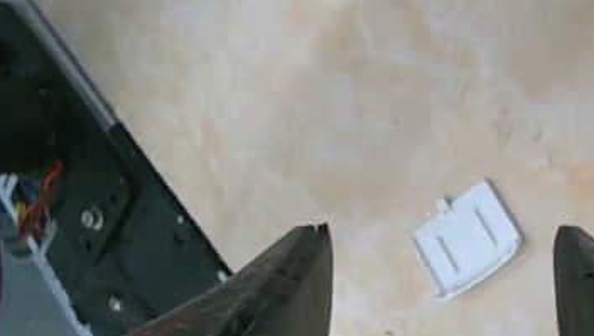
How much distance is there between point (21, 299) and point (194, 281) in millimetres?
182

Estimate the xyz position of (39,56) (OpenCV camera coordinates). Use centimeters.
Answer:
(-16.4, -7.4, 52.2)

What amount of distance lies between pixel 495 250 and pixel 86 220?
27.1cm

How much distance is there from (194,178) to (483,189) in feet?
0.611

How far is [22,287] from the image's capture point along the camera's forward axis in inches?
21.89

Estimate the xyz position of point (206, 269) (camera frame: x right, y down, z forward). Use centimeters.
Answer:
(-4.7, 5.6, 43.0)

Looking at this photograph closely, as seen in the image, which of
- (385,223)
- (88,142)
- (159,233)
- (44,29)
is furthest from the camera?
(44,29)

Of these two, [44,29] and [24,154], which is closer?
[24,154]

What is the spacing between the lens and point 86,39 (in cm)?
49.9

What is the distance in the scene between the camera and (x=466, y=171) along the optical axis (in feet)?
1.023

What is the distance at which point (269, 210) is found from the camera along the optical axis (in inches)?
15.58

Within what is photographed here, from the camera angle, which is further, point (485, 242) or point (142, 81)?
point (142, 81)

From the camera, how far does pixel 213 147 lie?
1.388ft

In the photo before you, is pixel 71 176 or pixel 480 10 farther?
pixel 71 176

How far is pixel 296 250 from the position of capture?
12.6 cm

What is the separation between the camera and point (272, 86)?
389 millimetres

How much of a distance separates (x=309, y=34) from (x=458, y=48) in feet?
0.287

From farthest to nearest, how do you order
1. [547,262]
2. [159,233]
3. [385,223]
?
[159,233] → [385,223] → [547,262]

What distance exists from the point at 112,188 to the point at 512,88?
0.880 ft

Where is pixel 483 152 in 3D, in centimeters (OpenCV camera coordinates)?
(8.0, -0.6, 30.6)

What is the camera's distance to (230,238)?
41.8cm

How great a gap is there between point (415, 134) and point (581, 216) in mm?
86

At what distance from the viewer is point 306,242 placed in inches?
5.15
